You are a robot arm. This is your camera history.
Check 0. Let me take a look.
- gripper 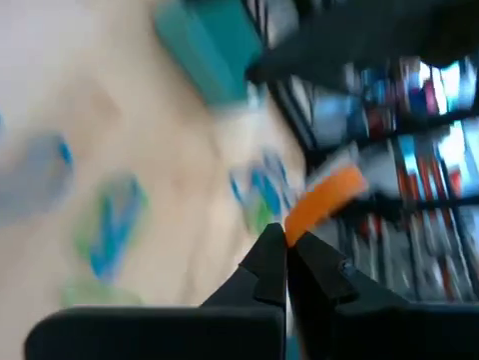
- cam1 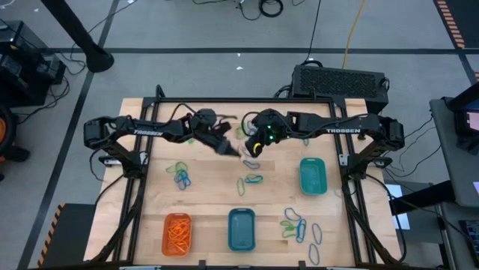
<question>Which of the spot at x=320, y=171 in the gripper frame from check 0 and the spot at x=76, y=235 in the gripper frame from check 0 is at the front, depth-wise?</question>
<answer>Looks like the spot at x=76, y=235 in the gripper frame from check 0.</answer>
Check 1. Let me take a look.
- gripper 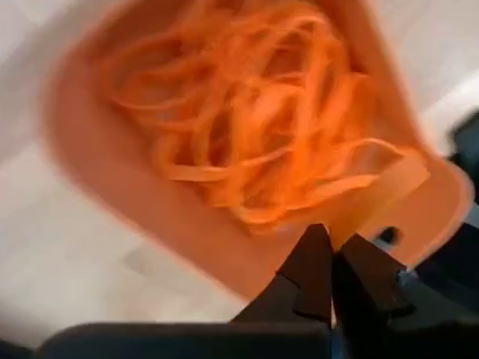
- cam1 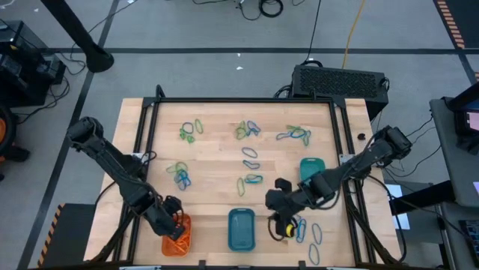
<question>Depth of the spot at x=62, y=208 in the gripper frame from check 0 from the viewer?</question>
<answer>The spot at x=62, y=208 in the gripper frame from check 0 sits about 22.6 cm away.</answer>
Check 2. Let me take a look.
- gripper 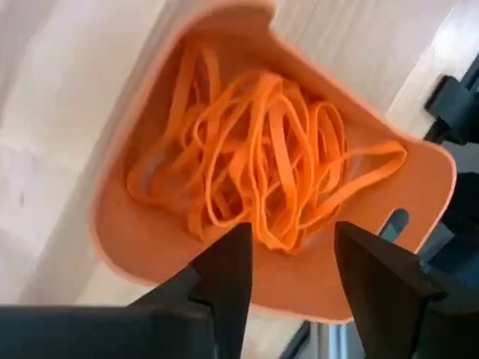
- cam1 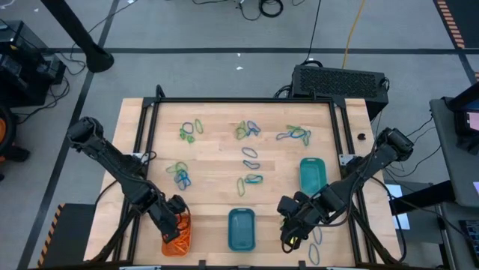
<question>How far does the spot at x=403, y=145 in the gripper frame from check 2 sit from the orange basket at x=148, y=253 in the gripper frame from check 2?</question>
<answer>Just about 13.5 cm.</answer>
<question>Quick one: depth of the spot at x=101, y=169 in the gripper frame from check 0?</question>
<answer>Its depth is about 25.8 cm.</answer>
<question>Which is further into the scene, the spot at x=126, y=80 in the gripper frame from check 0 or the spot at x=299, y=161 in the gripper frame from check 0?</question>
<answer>Probably the spot at x=299, y=161 in the gripper frame from check 0.</answer>
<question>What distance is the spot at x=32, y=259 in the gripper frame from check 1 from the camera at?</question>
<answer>The spot at x=32, y=259 in the gripper frame from check 1 sits about 18.6 cm away.</answer>
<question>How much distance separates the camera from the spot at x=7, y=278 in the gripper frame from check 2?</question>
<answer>Roughly 16.4 cm from the viewpoint.</answer>
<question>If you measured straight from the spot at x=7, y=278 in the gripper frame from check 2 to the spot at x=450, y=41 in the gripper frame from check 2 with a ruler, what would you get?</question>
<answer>About 28.5 cm.</answer>
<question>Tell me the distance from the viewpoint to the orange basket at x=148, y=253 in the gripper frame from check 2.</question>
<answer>The camera is 13.1 cm from the orange basket at x=148, y=253 in the gripper frame from check 2.</answer>
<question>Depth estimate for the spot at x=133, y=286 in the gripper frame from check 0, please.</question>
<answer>26.2 cm or so.</answer>
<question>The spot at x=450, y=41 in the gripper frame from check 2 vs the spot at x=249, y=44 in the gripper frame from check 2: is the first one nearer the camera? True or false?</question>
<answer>false</answer>
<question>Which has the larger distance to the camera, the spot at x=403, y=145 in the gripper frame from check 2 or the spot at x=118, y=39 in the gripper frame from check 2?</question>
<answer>Probably the spot at x=403, y=145 in the gripper frame from check 2.</answer>
